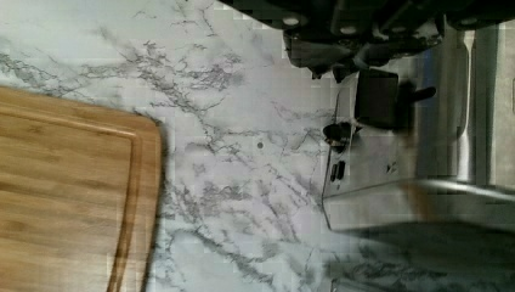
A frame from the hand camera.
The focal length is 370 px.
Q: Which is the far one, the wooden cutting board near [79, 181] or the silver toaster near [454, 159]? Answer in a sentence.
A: Between the wooden cutting board near [79, 181] and the silver toaster near [454, 159], the object deeper in the scene is the wooden cutting board.
